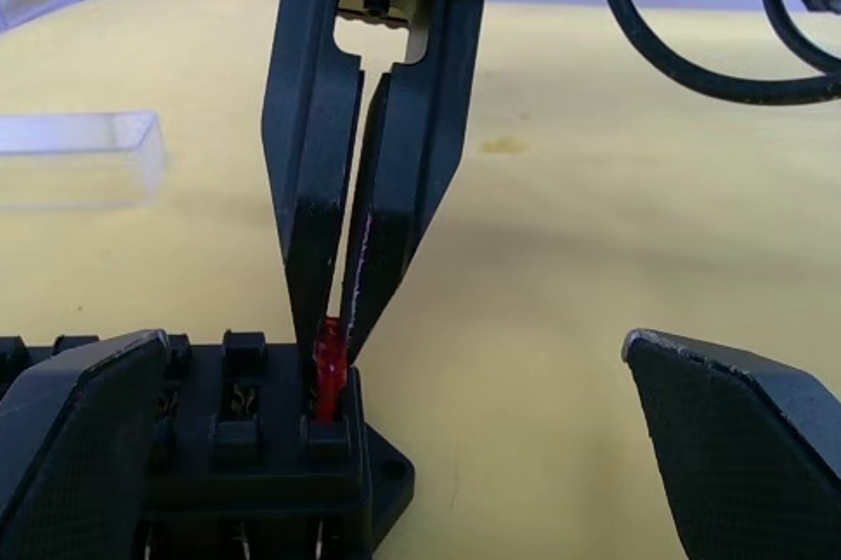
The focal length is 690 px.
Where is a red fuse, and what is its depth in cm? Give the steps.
Location: (330, 351)
Endpoints: (331, 318), (331, 422)
Size in pixels = 422 − 318 = 104 px
Real size ≈ 1.8 cm
Depth = focal length × real size ÷ size in pixels = 690 × 1.8 ÷ 104 = 11.9 cm
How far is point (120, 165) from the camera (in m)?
0.259
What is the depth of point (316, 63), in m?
0.113
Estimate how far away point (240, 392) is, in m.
0.128
